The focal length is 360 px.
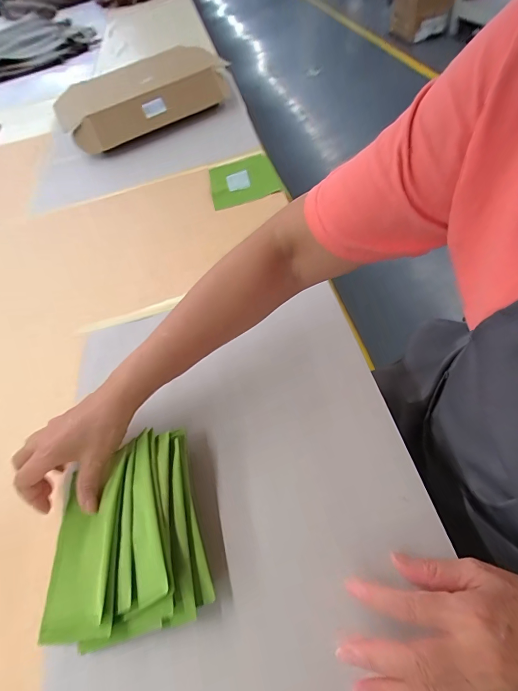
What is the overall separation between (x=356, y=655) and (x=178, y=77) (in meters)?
1.030

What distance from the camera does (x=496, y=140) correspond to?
8.19 inches

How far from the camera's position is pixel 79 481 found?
35.4 centimetres

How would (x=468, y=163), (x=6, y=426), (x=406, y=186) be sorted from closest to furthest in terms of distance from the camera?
(x=468, y=163) < (x=406, y=186) < (x=6, y=426)

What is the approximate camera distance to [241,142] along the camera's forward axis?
972 mm

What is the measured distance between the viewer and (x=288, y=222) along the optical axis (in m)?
0.348

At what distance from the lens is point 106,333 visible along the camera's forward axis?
50.6cm

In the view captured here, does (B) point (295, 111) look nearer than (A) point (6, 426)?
No

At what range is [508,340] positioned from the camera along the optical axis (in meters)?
0.241

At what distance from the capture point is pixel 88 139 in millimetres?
806

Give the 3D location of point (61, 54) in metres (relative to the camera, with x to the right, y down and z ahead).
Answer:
(-0.786, -1.157, 1.429)

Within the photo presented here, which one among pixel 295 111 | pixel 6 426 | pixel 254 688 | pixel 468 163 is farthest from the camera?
pixel 295 111

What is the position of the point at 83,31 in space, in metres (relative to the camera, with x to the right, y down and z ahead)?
(-0.854, -1.526, 1.742)

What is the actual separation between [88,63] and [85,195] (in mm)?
931

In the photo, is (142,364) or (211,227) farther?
(211,227)

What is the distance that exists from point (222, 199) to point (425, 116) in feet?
1.520

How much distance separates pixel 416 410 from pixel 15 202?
920 mm

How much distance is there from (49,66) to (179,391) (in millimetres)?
1618

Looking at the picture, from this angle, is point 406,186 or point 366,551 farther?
point 366,551

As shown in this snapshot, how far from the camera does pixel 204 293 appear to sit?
1.180ft

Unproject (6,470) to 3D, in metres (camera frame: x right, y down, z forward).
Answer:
(-0.330, 0.163, 0.469)

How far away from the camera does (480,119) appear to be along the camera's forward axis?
0.677 feet

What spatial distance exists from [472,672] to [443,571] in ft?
0.208
